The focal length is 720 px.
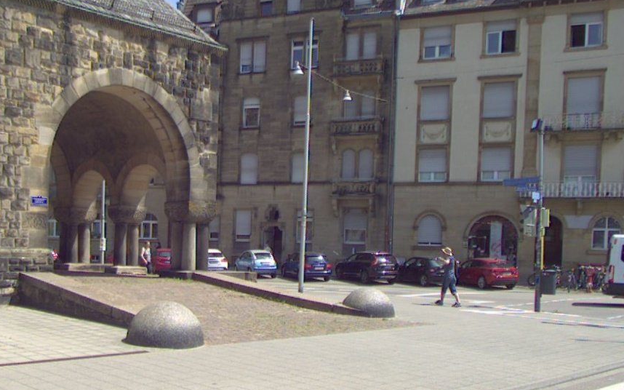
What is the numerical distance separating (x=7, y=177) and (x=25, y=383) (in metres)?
8.98

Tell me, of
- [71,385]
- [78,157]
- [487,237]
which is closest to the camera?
[71,385]

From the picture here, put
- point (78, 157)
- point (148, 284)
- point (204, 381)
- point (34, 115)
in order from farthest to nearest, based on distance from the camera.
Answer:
point (78, 157)
point (148, 284)
point (34, 115)
point (204, 381)

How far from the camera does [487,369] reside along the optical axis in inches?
413

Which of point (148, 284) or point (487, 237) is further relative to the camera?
point (487, 237)

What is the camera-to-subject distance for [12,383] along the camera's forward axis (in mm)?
7276

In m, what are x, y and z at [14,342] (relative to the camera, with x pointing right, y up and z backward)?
(-4.37, -2.07, -10.01)

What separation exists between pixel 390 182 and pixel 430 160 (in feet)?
8.31

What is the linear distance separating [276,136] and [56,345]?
38.5 meters

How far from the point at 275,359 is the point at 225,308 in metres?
5.75

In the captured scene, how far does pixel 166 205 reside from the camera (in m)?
20.0

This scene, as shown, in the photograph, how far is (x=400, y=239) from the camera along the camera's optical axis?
45700mm

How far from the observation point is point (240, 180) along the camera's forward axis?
48.5 m

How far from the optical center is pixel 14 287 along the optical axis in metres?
15.2

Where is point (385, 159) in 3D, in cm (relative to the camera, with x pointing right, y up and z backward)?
(431, 200, -4622)

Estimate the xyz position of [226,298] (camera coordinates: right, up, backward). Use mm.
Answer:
(-2051, -2374, -17158)

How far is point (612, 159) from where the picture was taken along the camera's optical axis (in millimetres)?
43411

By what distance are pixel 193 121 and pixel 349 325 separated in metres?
7.73

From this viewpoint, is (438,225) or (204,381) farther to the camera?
(438,225)

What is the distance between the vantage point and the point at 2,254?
14976 mm

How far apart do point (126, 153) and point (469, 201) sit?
27644 millimetres

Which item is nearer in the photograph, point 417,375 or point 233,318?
point 417,375

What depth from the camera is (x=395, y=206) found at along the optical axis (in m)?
45.9
